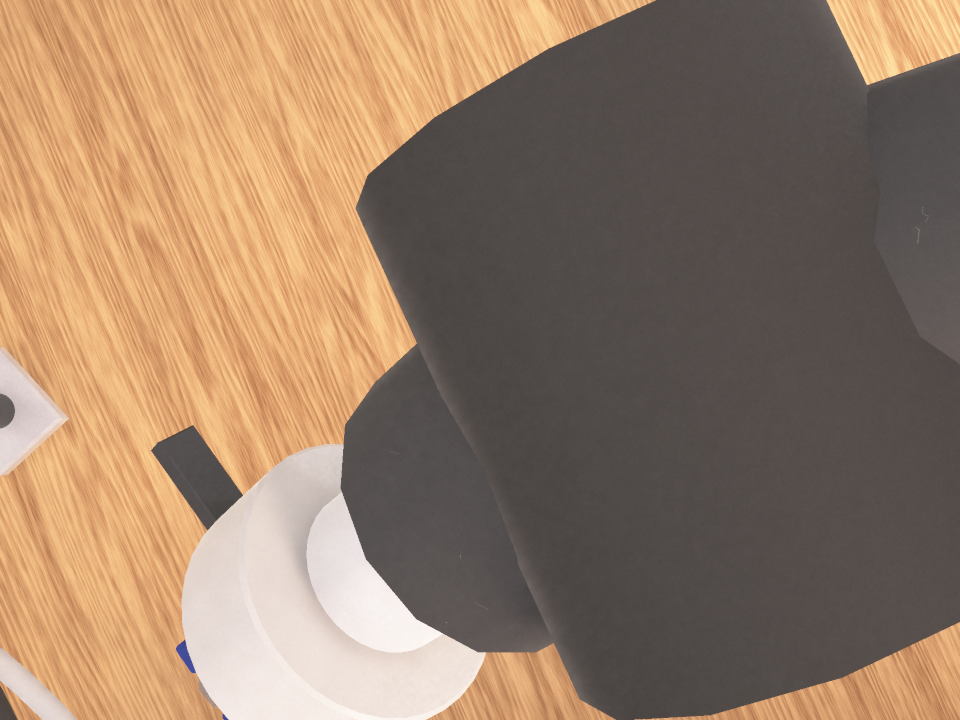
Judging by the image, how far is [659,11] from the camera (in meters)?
0.159

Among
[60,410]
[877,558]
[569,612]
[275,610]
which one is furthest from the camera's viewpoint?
[60,410]

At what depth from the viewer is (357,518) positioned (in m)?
0.221

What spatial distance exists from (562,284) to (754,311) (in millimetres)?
29

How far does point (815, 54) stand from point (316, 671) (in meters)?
0.172

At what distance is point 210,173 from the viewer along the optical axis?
683 millimetres

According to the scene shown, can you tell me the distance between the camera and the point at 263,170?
683 mm

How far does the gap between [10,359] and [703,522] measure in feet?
1.986

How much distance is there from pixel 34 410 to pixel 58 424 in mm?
16

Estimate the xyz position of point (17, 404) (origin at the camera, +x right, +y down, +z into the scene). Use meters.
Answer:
(-0.286, 0.028, 0.662)

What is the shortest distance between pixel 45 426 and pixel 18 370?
3.9 cm

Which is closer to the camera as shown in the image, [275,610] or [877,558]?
[877,558]

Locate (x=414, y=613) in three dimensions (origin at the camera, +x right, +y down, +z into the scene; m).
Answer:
(-0.013, 0.052, 0.219)

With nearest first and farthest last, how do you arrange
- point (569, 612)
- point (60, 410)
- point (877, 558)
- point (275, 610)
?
1. point (877, 558)
2. point (569, 612)
3. point (275, 610)
4. point (60, 410)

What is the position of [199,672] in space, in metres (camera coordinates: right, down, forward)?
(-0.070, 0.078, 0.267)

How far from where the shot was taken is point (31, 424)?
661mm

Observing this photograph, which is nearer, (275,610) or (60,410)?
(275,610)

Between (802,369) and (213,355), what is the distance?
0.565m

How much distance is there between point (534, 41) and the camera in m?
0.687

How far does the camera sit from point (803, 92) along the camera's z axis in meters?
0.165

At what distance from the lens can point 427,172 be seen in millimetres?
172

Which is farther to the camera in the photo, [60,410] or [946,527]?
[60,410]

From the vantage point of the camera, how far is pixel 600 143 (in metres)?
0.158
